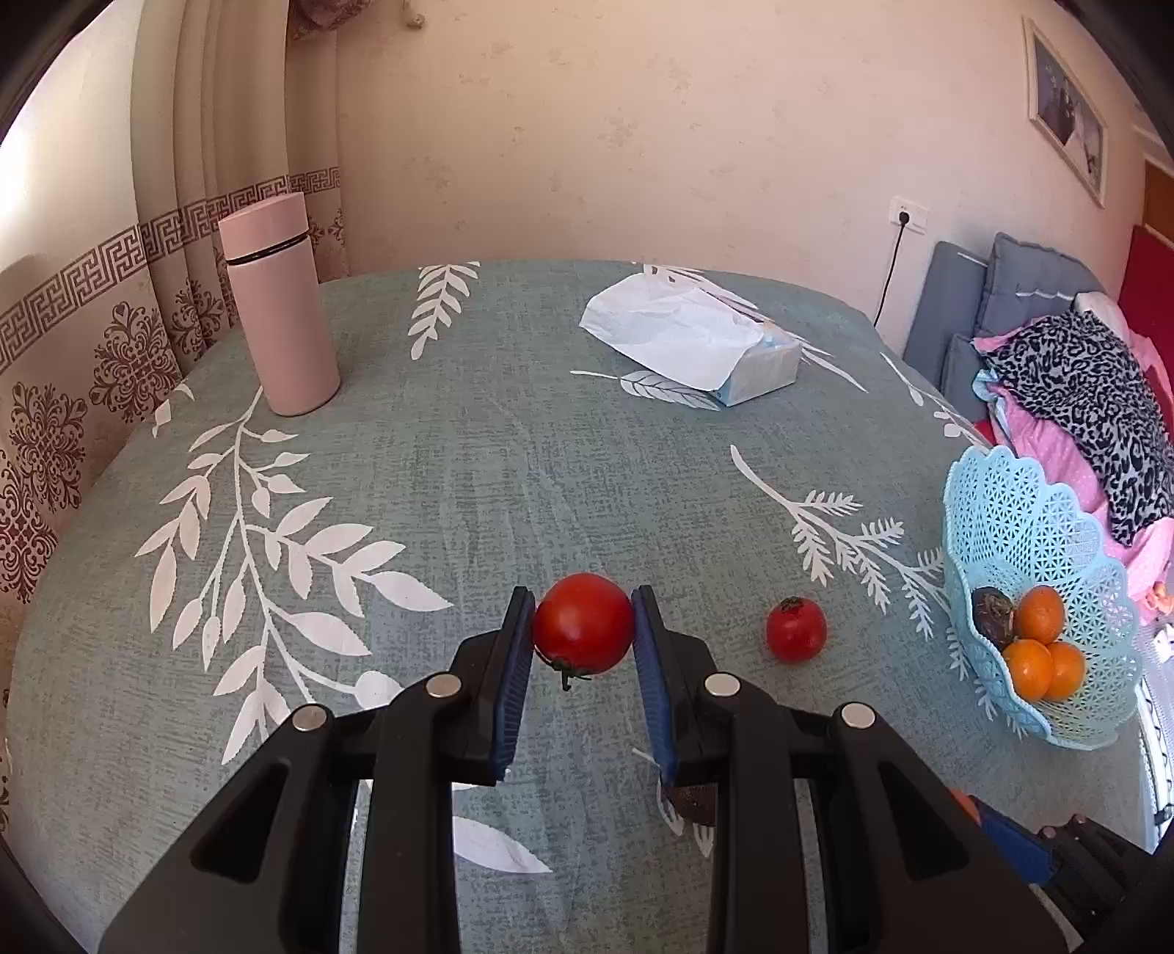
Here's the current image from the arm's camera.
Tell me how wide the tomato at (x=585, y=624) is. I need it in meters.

0.029 m.

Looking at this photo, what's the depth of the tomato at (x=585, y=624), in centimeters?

11.4 cm.

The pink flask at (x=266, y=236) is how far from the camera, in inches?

7.9 in.

